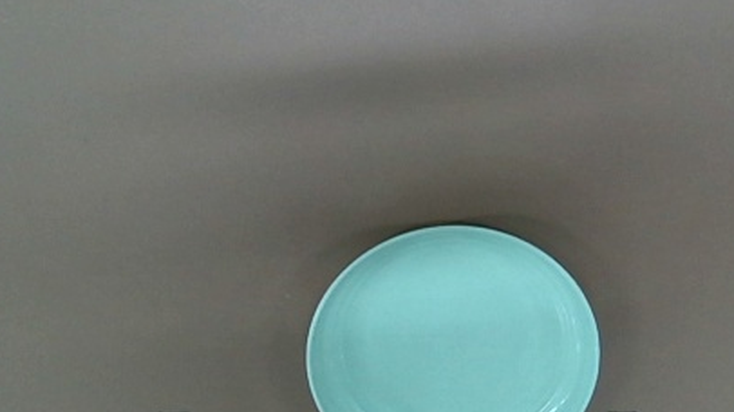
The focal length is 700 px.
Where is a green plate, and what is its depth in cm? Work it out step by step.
Position in the image: (452, 344)
Endpoints: (308, 355), (597, 355)
Apparent size = 597 - 308 = 289 px
Real size ≈ 19.5 cm
Distance = focal length · real size / apparent size = 700 · 19.5 / 289 = 47.2 cm
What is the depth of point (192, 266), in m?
0.476
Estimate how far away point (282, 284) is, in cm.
48.1
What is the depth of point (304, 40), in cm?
43.7
